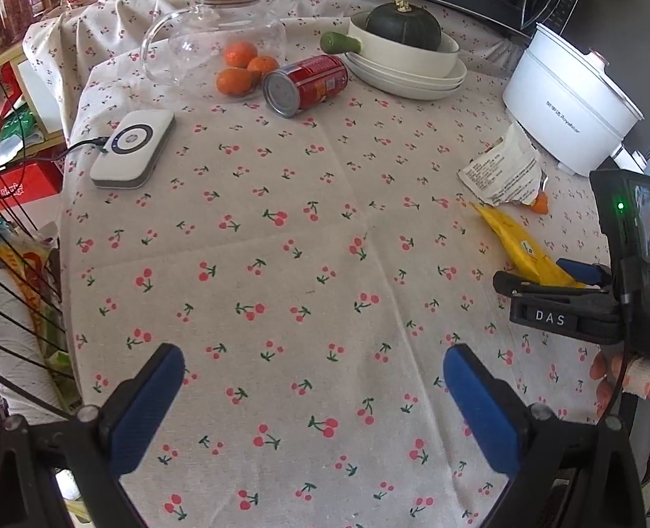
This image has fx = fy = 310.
the surface at column 136, row 195 camera distance (m) = 0.22
distance camera to the surface at column 139, row 66 (m) = 0.30
the surface at column 196, row 222 range from camera (m) = 0.22
the surface at column 293, row 181 distance from viewpoint (m) = 0.25
